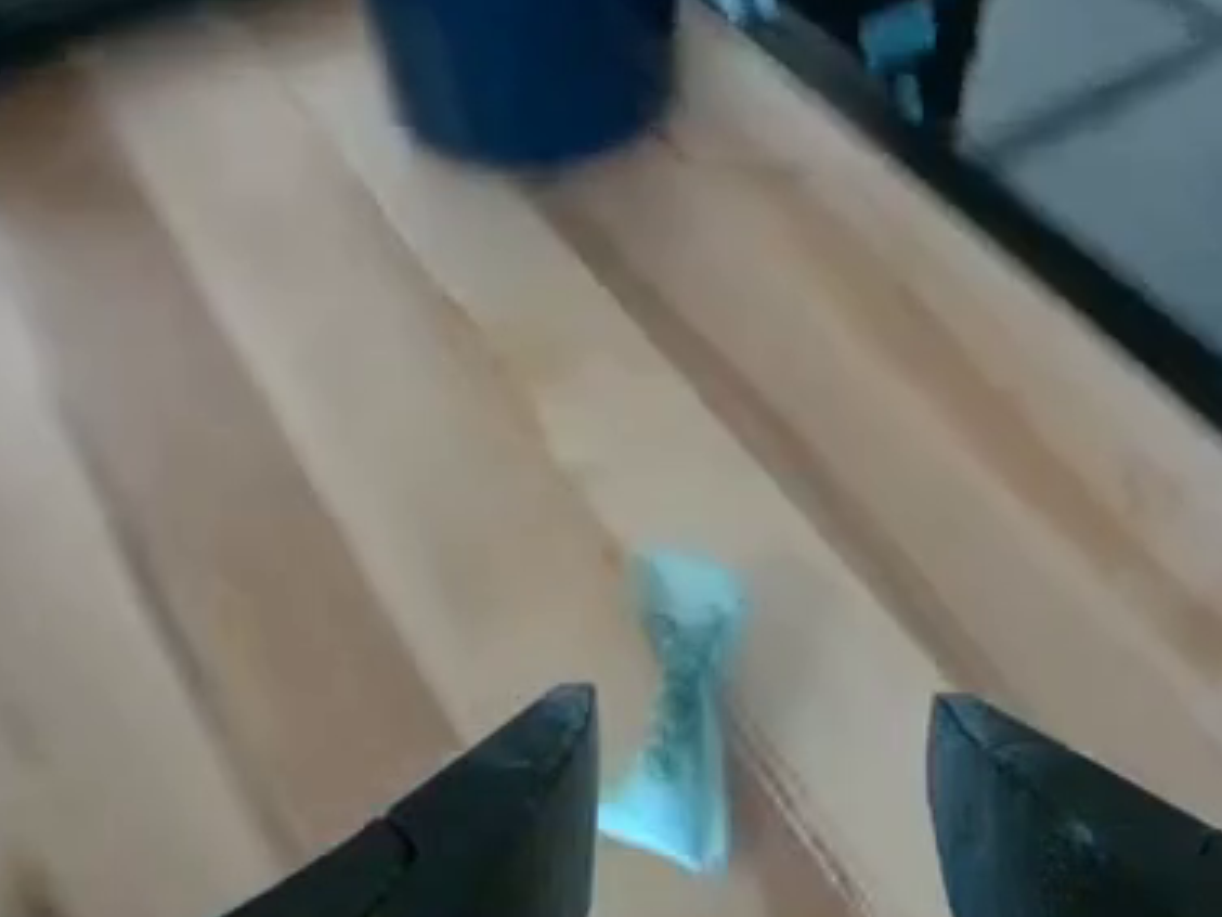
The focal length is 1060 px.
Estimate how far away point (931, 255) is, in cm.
29.2
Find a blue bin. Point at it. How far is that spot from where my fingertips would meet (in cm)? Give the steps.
Where the fingertips would meet: at (781, 750), depth ≈ 11.0 cm
Blue bin: at (528, 50), depth ≈ 28.4 cm
Ahead = object depth − fingertip depth = 28.4 − 11.0 = 17.4 cm
Right of the fingertips ≈ -5.2 cm
Down from the fingertips ≈ -15.9 cm
Straight-line distance = √(ahead² + right² + down²) = √(17.4² + (-5.2)² + (-15.9)²) = 24.1 cm
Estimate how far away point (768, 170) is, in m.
0.314
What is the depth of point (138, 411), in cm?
26.7
